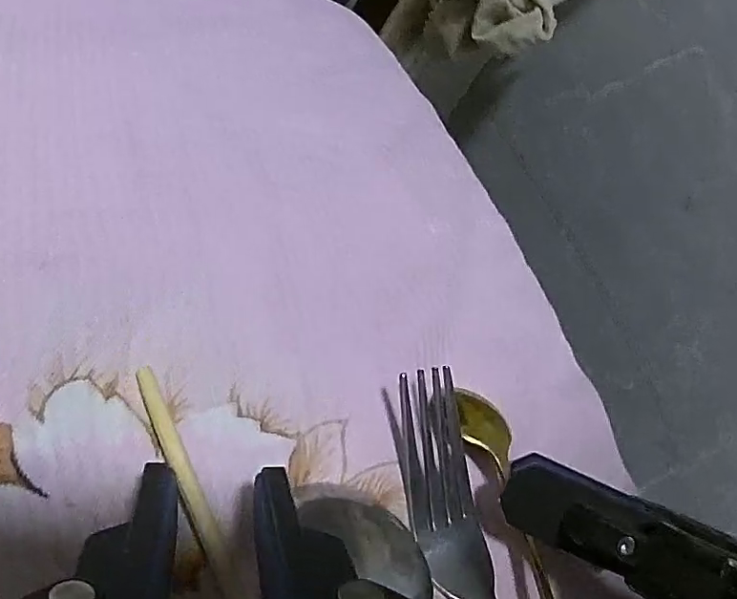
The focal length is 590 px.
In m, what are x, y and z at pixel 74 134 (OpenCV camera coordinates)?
(-0.086, -0.052, 0.157)

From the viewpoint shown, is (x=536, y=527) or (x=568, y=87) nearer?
(x=536, y=527)

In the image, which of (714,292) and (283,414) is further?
(714,292)

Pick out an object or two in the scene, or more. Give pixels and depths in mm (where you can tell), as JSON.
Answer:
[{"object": "silver spoon", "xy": [367, 558]}, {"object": "counter", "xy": [32, 128], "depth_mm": 149}, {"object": "gold spoon", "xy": [486, 424], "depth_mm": 181}, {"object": "chopstick", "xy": [195, 510], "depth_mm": 116}, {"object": "fork", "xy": [443, 501], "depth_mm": 155}]

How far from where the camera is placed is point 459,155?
29.4 cm

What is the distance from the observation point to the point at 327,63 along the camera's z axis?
27.6cm

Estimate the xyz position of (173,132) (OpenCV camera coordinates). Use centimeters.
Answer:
(-6.2, -5.6, 18.2)

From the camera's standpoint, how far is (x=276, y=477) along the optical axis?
4.73 inches

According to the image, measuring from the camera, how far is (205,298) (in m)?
0.151

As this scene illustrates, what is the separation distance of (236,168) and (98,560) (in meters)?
0.138

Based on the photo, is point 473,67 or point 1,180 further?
point 473,67

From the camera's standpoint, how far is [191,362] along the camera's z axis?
13.7 centimetres

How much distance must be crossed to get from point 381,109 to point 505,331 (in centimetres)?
12.2

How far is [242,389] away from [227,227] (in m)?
0.053

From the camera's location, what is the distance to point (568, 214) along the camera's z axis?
72.8cm

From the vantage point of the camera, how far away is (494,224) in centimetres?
27.0

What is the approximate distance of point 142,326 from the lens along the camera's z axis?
13.5 centimetres

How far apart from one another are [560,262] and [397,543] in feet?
2.162
